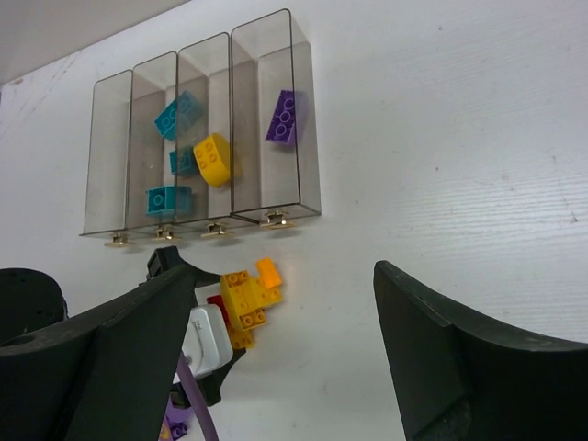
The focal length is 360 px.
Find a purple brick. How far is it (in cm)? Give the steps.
Location: (282, 126)
Edge pixels: (278, 143), (293, 96)
Span in the image = √((293 − 278)² + (143 − 96)²) = 49 px
Real span ≈ 5.7 cm
Distance = focal length × real span ÷ span in the image = 360 × 5.7 ÷ 49 = 41.9 cm
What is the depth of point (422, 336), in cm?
9.3
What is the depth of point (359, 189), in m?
0.394
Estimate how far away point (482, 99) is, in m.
0.355
